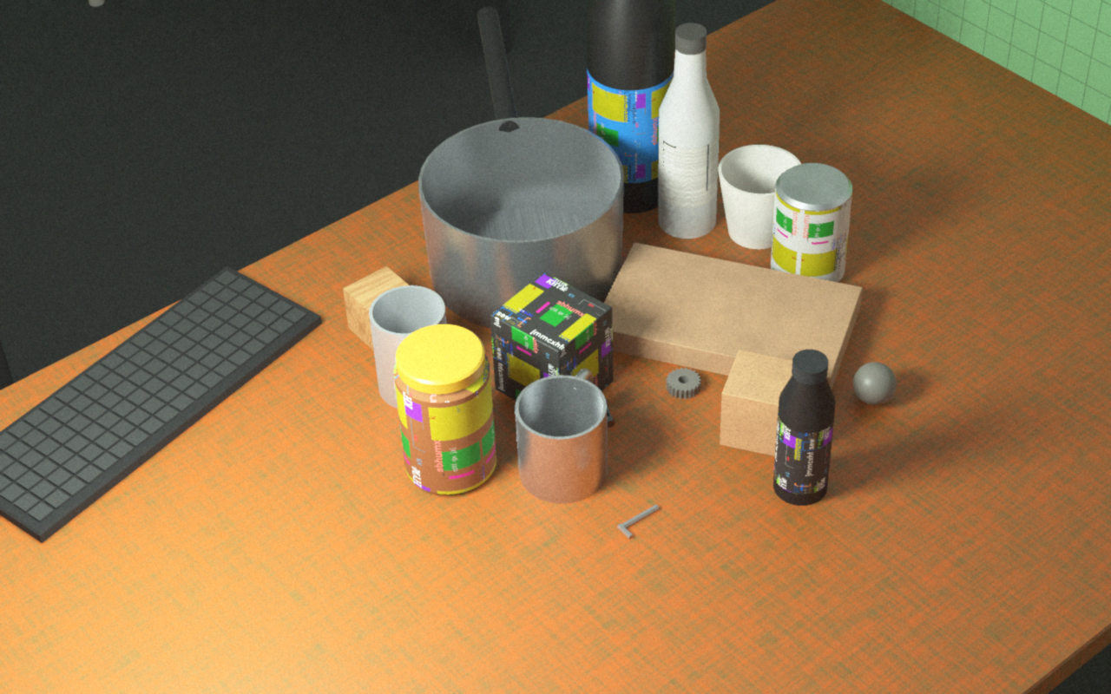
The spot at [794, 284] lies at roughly 1.8 meters from the camera.
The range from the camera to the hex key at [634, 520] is 1.7 meters.
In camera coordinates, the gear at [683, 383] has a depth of 1.8 meters.
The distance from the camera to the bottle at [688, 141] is 1.9 meters.
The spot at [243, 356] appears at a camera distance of 1.8 meters.
